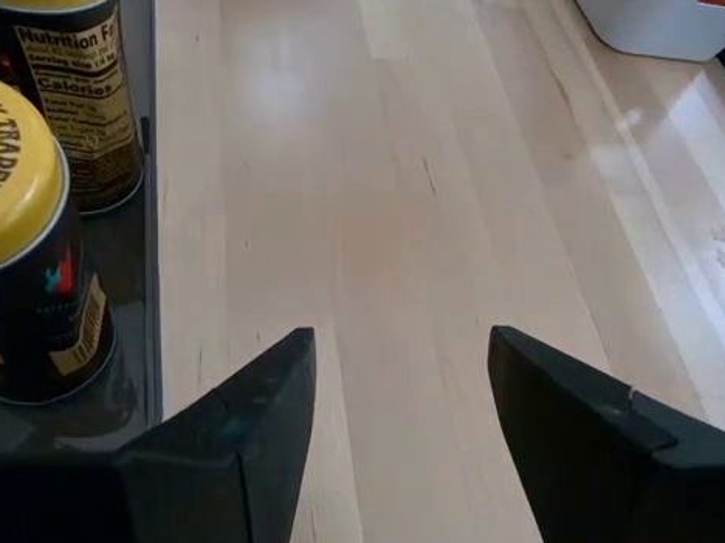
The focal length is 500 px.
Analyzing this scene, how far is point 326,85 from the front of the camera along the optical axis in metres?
0.300

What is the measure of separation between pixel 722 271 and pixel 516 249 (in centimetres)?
14.5

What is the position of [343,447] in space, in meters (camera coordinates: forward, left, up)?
(0.201, 0.008, -0.071)

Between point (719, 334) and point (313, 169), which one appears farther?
point (719, 334)

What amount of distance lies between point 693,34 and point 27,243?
19.25 inches

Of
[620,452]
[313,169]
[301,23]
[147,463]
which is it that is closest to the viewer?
[147,463]

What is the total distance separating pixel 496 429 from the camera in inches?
8.78

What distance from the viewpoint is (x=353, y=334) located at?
22.6cm

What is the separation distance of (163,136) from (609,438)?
243mm

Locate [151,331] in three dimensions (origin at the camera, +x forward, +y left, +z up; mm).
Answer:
(201, 86, -24)

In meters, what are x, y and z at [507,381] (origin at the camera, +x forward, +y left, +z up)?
(0.097, -0.028, -0.021)

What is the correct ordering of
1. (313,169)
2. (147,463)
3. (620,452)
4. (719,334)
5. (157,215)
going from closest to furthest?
(147,463)
(620,452)
(157,215)
(313,169)
(719,334)

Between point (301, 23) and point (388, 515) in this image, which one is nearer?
point (388, 515)

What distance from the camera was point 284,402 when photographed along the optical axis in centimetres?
7.7

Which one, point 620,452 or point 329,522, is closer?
point 620,452

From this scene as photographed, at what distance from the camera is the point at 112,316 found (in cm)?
19.9

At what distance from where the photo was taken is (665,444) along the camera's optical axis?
0.202 ft

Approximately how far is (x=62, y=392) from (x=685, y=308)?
0.314 metres

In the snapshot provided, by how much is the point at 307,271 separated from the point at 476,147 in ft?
0.469

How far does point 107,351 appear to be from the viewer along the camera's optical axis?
182mm

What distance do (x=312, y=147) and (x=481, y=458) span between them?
177 millimetres

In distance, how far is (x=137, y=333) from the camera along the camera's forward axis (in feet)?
0.653

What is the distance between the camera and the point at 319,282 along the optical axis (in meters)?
0.234
